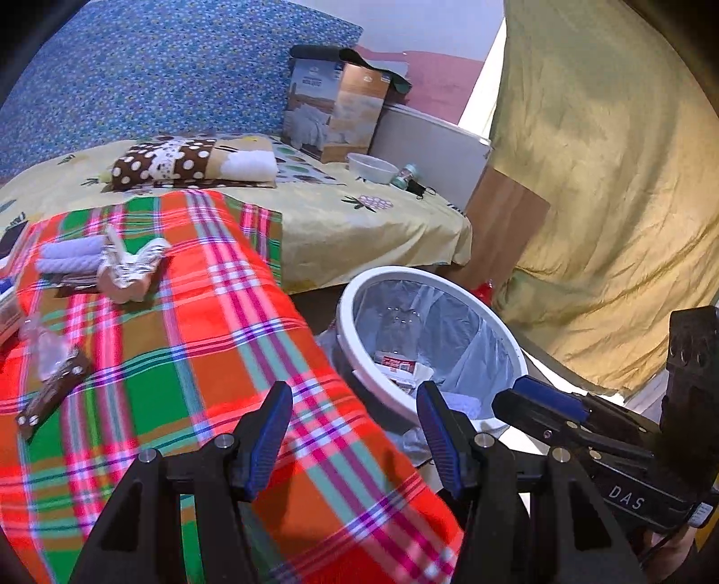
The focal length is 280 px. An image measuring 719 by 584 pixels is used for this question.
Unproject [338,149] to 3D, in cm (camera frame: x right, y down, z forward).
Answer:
(-8.3, -76.7, 111.4)

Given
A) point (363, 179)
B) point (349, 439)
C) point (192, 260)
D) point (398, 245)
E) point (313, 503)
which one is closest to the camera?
point (313, 503)

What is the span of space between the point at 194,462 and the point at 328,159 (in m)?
1.300

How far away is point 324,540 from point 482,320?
13.66 inches

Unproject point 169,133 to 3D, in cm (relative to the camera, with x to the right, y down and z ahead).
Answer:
(-88.1, -85.7, 86.1)

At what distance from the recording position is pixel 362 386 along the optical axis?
0.233 m

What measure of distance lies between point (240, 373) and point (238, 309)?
0.209ft

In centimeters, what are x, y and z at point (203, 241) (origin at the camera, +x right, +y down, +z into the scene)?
(-17.1, -8.2, 26.7)

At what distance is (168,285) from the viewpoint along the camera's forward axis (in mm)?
212

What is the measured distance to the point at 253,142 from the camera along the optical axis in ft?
2.210

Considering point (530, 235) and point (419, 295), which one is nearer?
point (419, 295)

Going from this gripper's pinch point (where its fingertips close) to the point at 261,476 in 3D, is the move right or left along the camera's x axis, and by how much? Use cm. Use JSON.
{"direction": "left", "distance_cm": 3.0}

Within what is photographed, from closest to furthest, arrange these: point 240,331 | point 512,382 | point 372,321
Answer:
point 240,331, point 512,382, point 372,321

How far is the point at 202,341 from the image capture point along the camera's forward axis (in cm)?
19.0

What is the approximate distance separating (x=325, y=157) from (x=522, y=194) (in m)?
0.848

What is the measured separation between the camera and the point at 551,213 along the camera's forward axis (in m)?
0.812

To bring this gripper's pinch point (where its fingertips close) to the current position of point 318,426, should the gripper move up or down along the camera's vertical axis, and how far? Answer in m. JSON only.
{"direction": "down", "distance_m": 0.039}

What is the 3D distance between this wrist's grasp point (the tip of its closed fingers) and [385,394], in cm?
9.3

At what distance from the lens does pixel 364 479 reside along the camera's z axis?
0.155 metres

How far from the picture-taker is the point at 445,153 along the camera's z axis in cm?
100.8

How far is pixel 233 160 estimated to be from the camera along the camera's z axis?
0.588m

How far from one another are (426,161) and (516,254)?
572 millimetres

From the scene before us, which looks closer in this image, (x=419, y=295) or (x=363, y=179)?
(x=419, y=295)

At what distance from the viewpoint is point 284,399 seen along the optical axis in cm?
10.8

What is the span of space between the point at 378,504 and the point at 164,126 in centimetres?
150.5

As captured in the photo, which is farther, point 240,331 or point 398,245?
point 398,245

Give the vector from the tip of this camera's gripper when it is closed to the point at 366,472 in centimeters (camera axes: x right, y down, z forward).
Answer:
(0.7, 6.7, 2.8)
